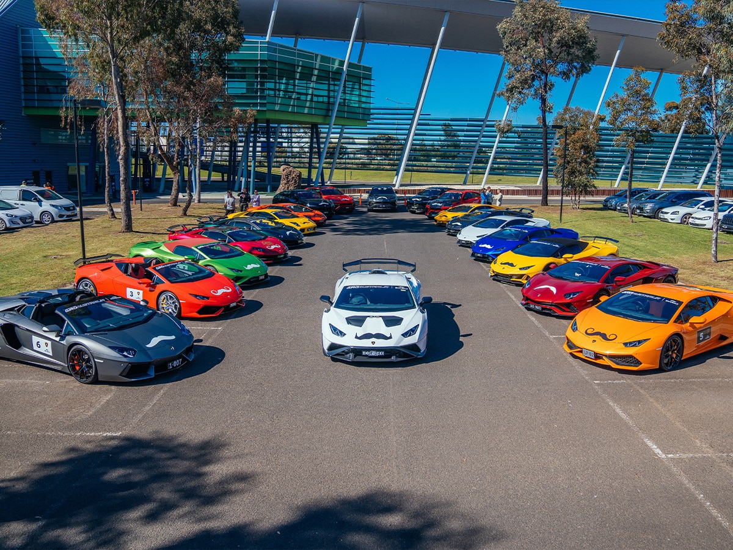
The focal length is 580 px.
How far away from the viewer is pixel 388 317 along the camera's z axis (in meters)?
10.5

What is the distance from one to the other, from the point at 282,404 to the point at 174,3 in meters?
22.1

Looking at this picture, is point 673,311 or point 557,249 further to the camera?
point 557,249

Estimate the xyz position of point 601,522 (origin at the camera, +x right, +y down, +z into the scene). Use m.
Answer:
(2.37, 2.50, 5.85)

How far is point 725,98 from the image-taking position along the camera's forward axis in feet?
60.4

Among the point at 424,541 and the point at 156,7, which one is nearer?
the point at 424,541

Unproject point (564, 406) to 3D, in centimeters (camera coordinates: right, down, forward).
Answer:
(299, 198, 875)

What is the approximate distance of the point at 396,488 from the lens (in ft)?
21.1

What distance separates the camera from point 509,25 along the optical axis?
35.0 m

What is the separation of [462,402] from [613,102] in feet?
82.4

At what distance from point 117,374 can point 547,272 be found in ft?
33.6

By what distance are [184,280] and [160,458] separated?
22.2 feet

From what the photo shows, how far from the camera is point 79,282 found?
14.0 m

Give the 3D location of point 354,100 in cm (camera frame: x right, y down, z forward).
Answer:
(-109, -1594, 5306)

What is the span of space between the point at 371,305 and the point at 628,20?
5121cm

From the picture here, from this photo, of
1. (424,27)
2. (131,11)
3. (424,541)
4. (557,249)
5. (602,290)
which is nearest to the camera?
(424,541)

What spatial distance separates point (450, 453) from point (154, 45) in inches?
1065

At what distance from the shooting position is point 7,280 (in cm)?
1673

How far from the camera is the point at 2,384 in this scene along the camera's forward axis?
9570 millimetres

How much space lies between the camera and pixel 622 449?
7.42m

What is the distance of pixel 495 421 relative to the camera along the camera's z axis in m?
8.18

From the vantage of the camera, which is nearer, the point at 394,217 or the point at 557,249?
the point at 557,249

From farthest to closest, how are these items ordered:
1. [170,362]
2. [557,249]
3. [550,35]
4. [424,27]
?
[424,27], [550,35], [557,249], [170,362]
